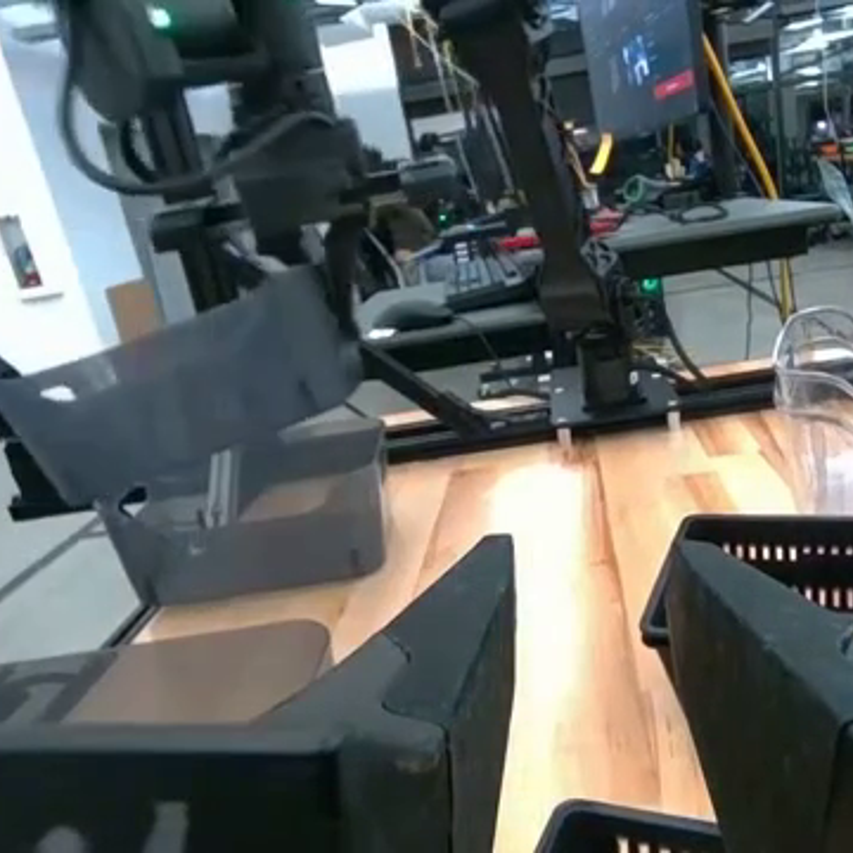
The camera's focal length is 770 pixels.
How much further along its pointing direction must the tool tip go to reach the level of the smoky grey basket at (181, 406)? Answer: 13.5 in
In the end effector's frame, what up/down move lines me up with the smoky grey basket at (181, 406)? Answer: 3.7 in down
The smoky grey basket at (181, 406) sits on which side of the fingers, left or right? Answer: left
